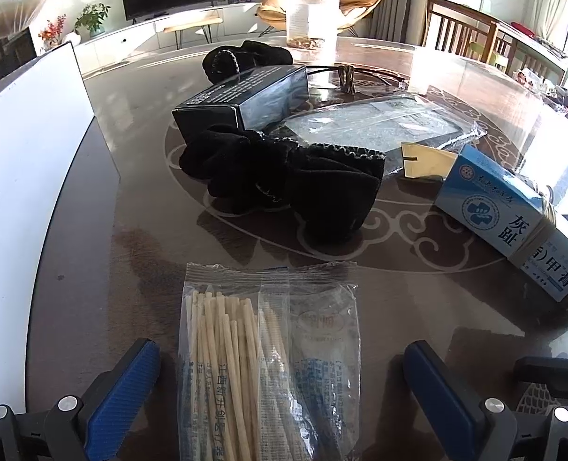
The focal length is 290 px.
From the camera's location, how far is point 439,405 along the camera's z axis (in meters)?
0.07

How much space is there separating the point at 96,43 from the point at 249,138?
2658mm

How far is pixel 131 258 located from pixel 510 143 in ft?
1.20

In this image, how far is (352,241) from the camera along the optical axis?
14.3 centimetres

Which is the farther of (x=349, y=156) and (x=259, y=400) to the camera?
(x=349, y=156)

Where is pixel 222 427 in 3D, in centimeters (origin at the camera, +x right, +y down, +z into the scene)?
(-2.1, 6.7, 8.0)

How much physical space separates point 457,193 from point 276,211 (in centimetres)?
10.4

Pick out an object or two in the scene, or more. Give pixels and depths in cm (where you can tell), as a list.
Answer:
- black box (246, 97): 16.6 cm
- black knitted glove (287, 178): 13.0 cm
- clear jar (312, 16)
- blue box (522, 225): 11.7 cm

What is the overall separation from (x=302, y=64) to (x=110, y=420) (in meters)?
0.39

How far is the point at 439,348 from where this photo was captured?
0.11 metres

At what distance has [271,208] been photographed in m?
0.16

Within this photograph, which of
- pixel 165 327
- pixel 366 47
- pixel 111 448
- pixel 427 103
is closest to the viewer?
pixel 111 448

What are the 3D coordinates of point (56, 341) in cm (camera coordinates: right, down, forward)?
(-11.5, 5.3, 10.2)

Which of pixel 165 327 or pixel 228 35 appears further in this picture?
pixel 228 35

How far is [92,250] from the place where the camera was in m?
0.14

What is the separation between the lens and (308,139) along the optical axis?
0.608ft

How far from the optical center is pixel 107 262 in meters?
0.13

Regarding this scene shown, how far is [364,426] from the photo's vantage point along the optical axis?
8.7 cm
